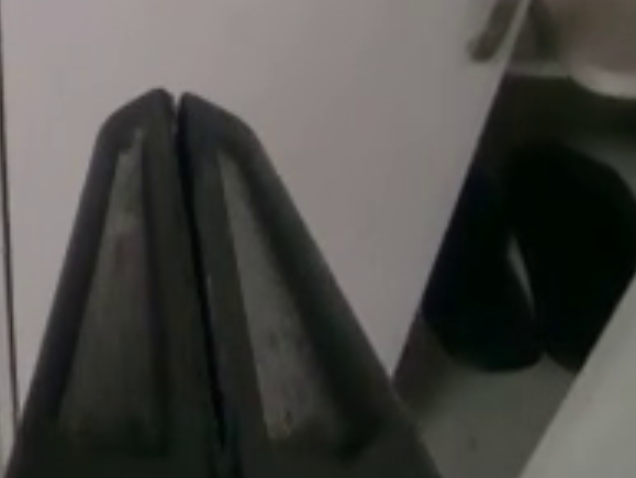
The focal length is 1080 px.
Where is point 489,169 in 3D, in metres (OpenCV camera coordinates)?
(0.119, -0.051, 0.825)

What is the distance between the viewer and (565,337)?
75.3 cm

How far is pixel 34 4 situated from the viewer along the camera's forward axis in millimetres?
505

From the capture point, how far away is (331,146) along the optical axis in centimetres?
59.5

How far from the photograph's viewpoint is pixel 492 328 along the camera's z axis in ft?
2.46

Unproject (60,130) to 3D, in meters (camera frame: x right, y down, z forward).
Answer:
(-0.137, -0.057, 0.559)

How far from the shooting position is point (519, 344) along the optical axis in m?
0.75

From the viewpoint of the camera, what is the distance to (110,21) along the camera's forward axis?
518mm

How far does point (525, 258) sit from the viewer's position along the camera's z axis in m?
0.78

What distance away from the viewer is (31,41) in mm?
519

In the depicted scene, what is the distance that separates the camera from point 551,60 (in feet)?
2.10
